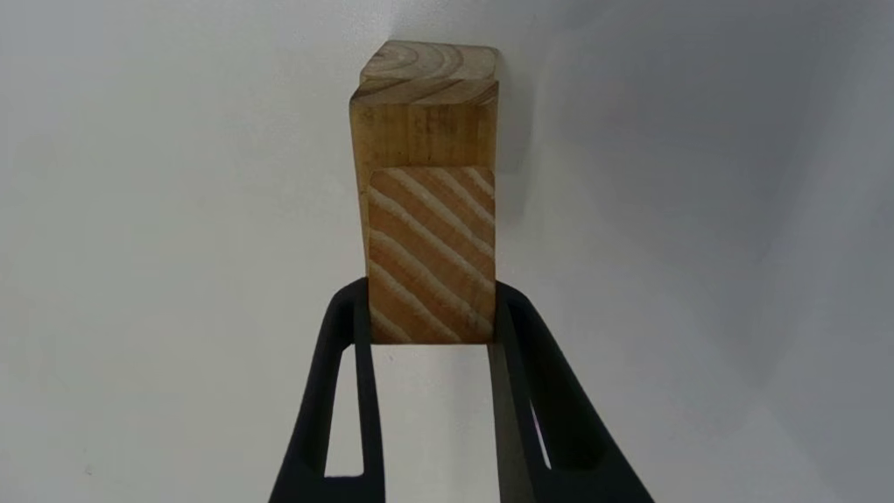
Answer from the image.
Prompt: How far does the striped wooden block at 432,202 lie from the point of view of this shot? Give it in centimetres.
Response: roughly 10.2 centimetres

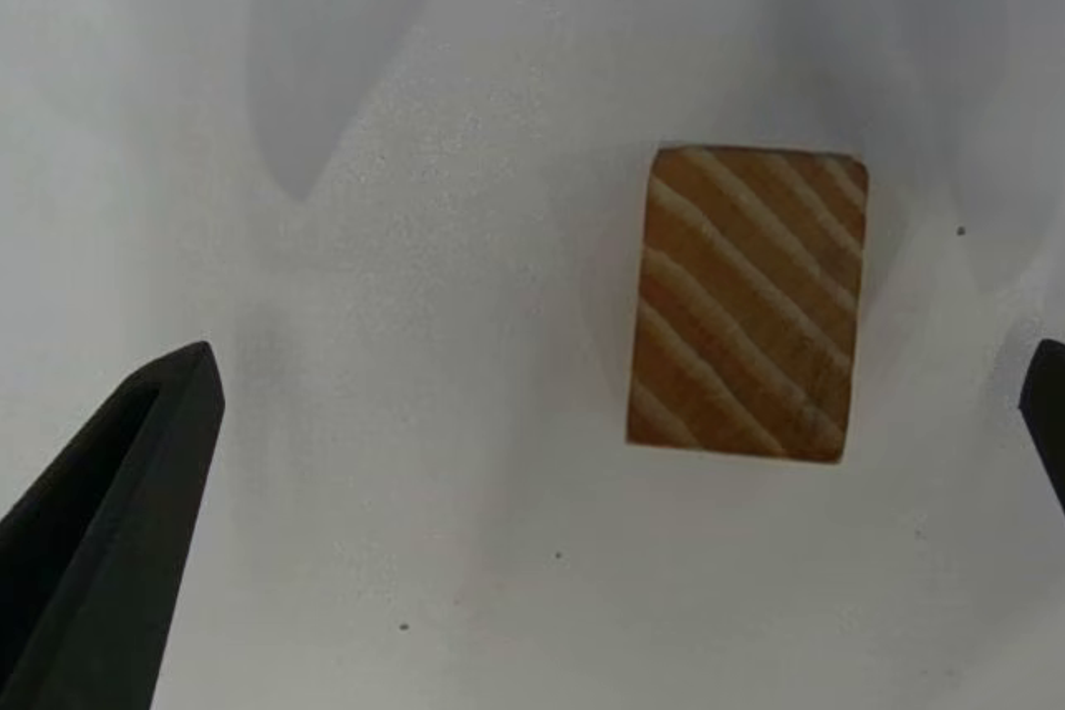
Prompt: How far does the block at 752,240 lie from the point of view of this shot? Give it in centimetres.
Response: roughly 12.1 centimetres

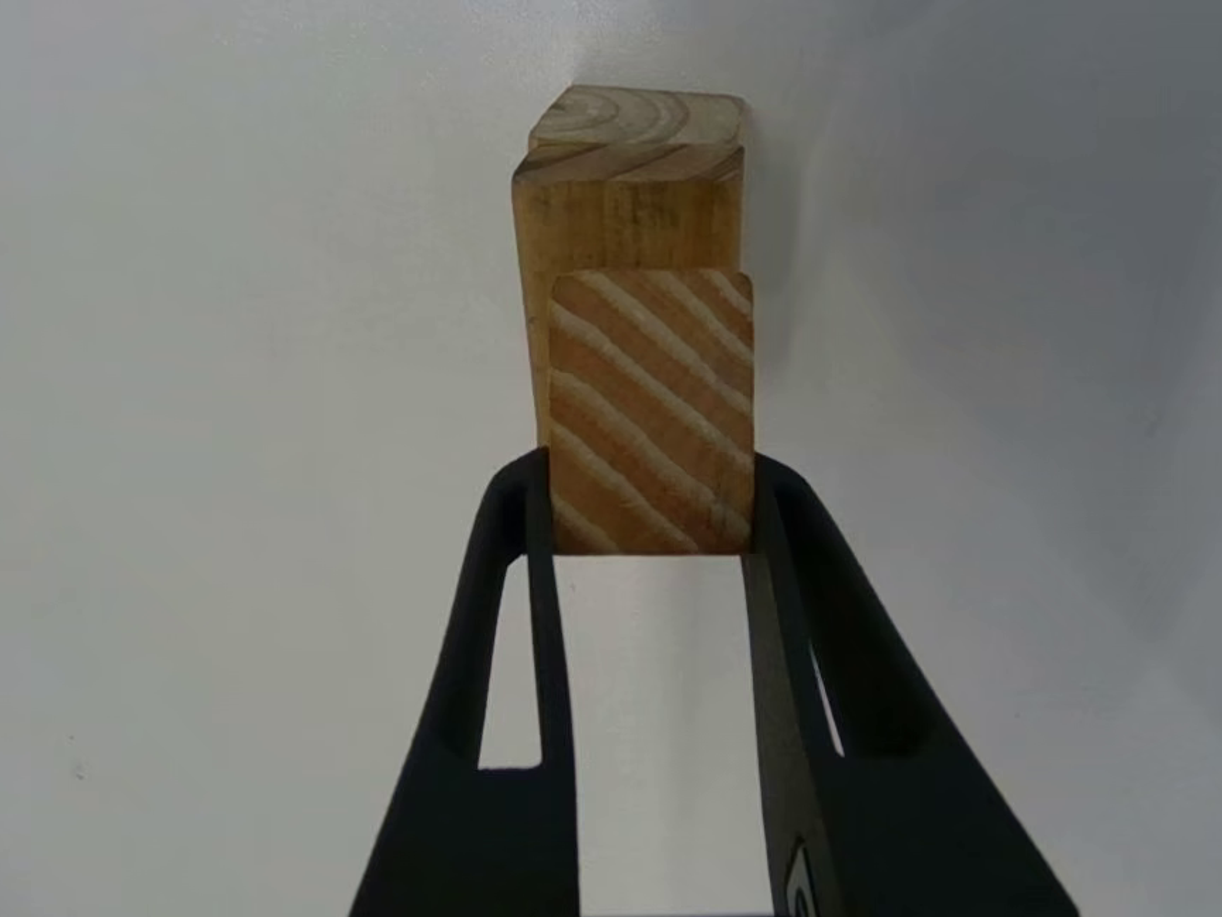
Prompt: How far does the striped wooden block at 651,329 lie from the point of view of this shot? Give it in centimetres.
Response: roughly 9.6 centimetres

